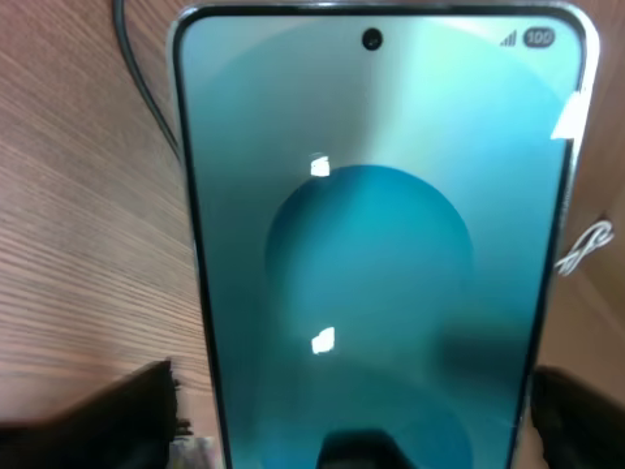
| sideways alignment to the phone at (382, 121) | Right: 0.2 inches. |
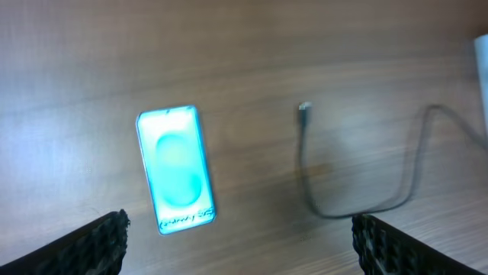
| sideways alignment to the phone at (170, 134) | Left: 3.5 inches. |
